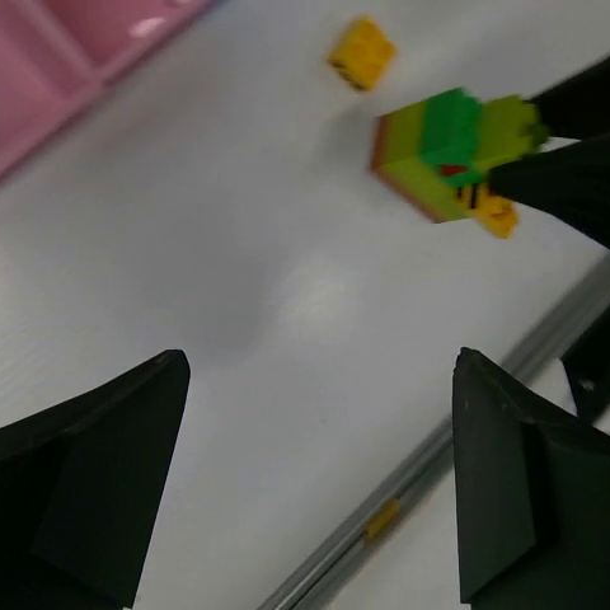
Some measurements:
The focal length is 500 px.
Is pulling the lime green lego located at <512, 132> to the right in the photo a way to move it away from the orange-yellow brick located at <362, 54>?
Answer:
Yes
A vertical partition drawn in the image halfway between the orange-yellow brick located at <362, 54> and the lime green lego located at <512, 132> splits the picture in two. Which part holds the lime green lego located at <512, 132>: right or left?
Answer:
Right
